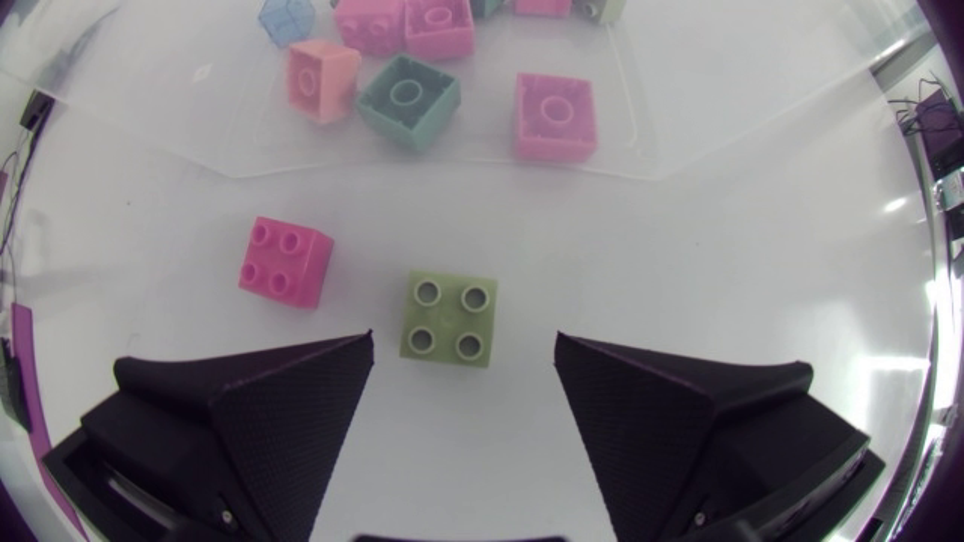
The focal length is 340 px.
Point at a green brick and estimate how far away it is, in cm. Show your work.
Position in the image: (449, 318)
Edges: (444, 362), (454, 275)
Size in pixels = sqrt((454 - 444)^2 + (362 - 275)^2) = 88 px
Actual size ≈ 3.0 cm
Distance from the camera = focal length * actual size / size in pixels = 340 * 3.0 / 88 = 11.6 cm
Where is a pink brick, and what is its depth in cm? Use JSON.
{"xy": [283, 259], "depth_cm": 11.9}
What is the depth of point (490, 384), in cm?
12.8
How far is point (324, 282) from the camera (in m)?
0.137
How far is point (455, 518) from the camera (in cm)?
11.7
